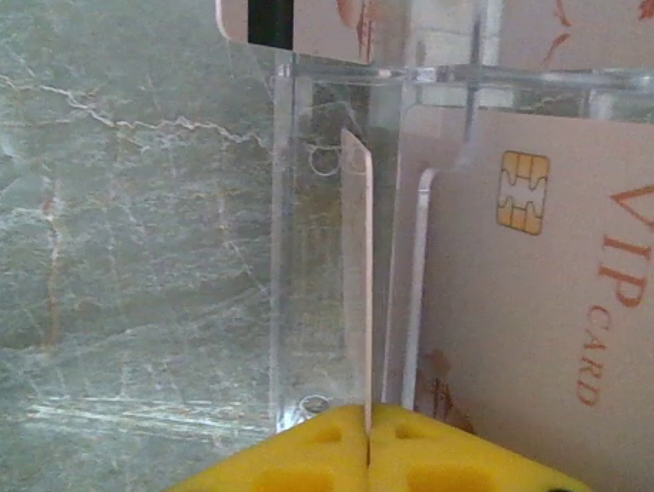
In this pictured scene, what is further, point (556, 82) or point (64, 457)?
point (64, 457)

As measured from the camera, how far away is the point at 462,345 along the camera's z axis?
90 mm

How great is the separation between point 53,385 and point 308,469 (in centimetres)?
9.4

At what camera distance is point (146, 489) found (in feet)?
0.49

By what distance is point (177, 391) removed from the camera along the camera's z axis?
0.464 ft

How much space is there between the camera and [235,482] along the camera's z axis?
2.73 inches

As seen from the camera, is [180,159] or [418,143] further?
[180,159]

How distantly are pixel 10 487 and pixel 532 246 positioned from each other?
14.5 cm

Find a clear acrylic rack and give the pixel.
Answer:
(321, 96)

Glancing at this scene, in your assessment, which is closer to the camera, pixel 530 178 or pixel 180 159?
pixel 530 178

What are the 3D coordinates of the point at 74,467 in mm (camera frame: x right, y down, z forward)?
(-63, 56, 148)

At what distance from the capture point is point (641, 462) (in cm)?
6.2

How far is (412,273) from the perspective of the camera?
103 mm

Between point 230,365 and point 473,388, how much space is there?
0.229 feet

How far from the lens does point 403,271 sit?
0.11 m

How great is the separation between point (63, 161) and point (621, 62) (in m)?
0.11

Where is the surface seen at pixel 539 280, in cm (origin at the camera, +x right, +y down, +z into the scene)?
(2.9, 0.5, 7.4)

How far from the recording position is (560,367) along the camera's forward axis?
0.07 m
